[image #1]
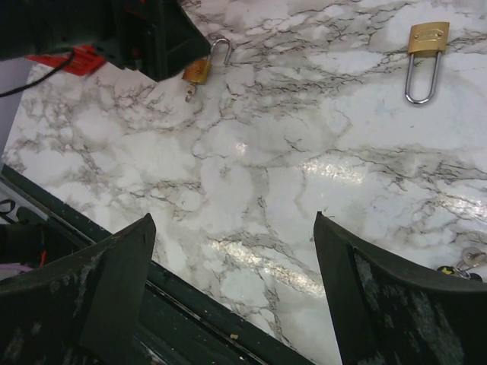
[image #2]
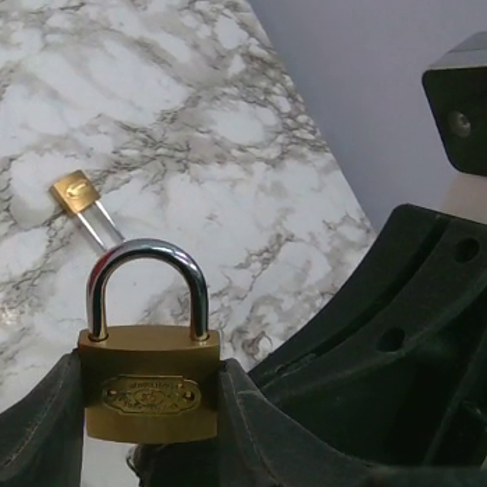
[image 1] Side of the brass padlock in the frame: right.
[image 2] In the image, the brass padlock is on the left.
